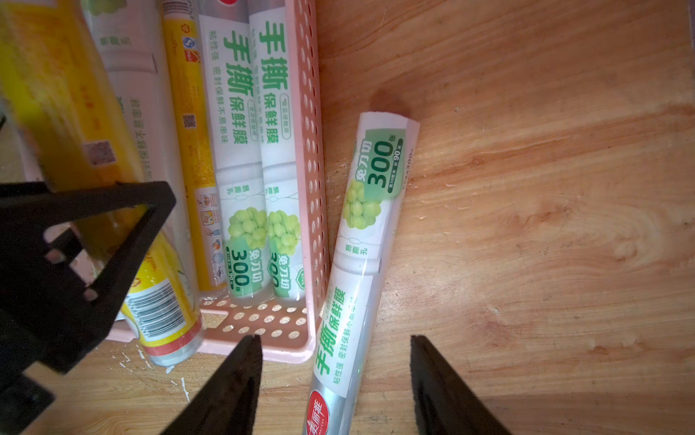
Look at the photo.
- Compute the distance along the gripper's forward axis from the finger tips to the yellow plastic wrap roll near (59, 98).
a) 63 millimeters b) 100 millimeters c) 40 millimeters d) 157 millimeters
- a) 63 millimeters
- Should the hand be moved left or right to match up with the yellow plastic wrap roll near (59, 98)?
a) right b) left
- b) left
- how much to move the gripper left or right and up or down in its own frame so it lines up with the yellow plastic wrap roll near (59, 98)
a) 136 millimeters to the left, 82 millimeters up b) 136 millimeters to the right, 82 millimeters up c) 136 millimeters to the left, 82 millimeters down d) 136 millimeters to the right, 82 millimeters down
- a) 136 millimeters to the left, 82 millimeters up
